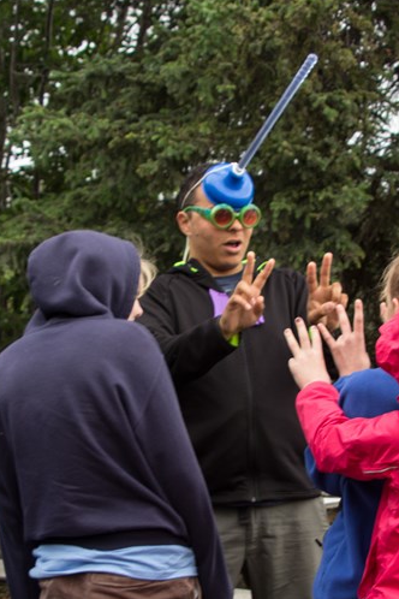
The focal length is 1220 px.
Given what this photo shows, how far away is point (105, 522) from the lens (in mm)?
2810

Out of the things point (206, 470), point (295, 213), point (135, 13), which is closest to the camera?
point (206, 470)

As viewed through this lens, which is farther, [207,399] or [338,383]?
[207,399]

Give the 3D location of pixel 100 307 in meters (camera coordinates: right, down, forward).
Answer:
(-0.24, 0.02, 2.93)

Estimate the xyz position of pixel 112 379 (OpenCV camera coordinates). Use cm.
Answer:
(-20, 18, 280)

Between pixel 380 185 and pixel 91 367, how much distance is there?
13.9 ft

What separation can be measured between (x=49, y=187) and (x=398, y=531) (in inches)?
224

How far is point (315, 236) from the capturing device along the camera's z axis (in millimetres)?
6252

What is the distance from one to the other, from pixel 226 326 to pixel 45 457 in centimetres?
77

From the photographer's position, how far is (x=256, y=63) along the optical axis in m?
6.08

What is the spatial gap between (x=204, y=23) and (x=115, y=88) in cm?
86

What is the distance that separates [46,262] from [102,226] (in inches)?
146

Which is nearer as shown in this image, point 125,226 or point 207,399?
point 207,399

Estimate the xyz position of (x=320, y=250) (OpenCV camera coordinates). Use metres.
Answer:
(0.60, -0.24, 6.14)

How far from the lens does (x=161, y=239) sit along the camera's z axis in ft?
21.2

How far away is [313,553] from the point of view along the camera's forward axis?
3762mm

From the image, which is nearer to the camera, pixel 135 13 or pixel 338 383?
pixel 338 383

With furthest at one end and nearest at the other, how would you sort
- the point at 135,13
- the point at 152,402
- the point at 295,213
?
the point at 135,13, the point at 295,213, the point at 152,402

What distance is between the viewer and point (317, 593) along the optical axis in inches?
116

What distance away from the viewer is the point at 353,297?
276 inches

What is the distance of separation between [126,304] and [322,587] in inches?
33.0

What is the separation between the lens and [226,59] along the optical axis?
238 inches

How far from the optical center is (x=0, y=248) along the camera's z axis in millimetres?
6637
